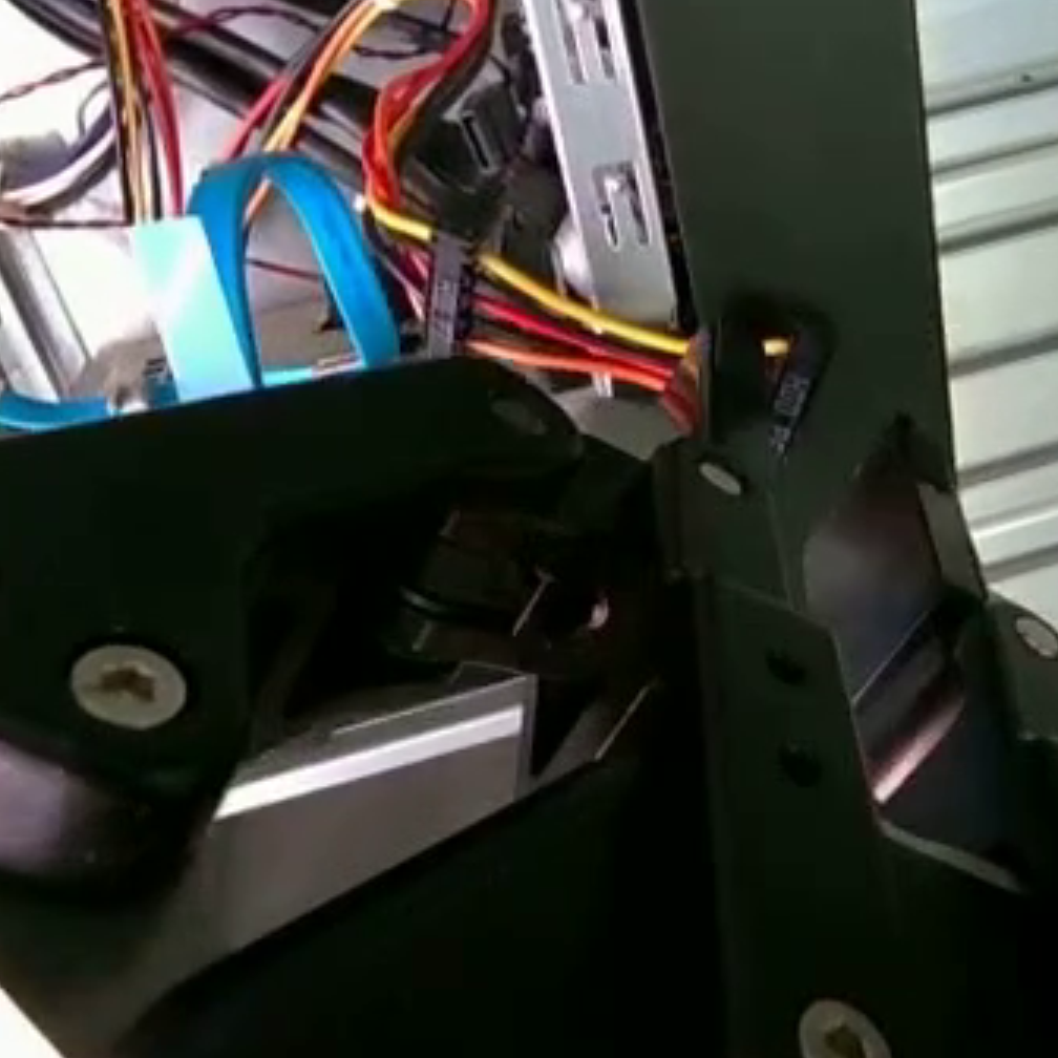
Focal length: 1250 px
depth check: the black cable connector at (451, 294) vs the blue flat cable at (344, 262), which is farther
the blue flat cable
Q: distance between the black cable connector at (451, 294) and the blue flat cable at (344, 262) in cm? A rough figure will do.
around 6 cm
